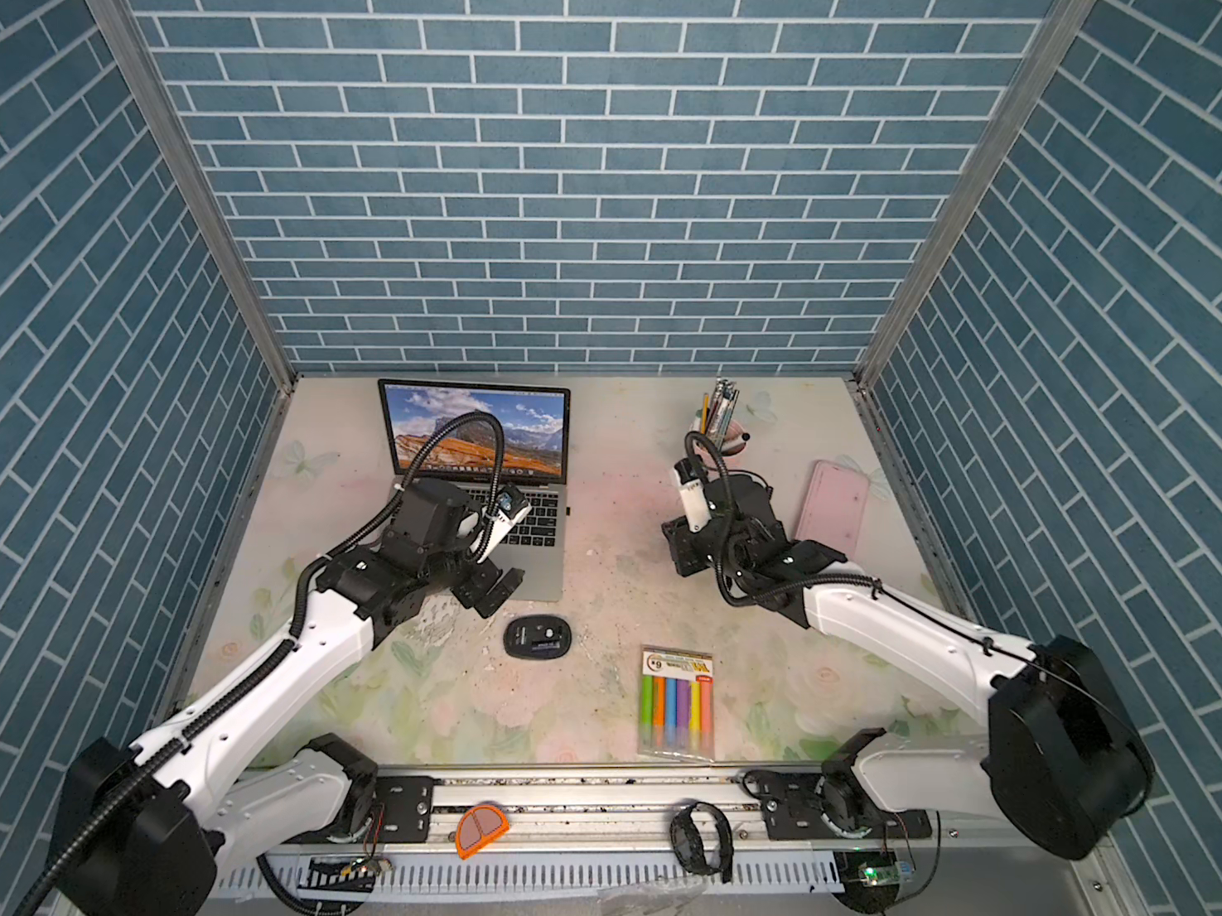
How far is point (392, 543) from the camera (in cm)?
61.2
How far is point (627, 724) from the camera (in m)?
0.824
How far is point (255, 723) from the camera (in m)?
0.447
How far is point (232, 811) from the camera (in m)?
0.500
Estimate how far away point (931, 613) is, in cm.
52.0
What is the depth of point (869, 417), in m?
1.215
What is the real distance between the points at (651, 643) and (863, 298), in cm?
75.1
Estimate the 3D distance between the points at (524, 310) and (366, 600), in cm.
72.7
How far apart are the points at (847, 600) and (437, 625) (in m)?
0.580
